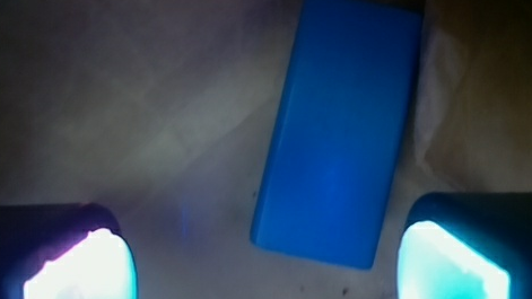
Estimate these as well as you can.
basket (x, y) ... Not in view.
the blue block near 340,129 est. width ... 3.0cm.
